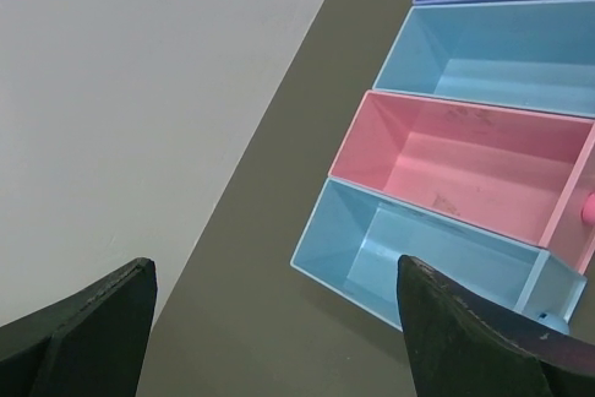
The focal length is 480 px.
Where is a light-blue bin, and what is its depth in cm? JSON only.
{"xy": [358, 232], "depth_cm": 40.2}
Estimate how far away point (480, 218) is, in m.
0.348
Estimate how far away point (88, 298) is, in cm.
10.8
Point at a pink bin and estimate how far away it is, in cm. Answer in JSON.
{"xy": [513, 173], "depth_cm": 34.1}
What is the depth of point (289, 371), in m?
0.418
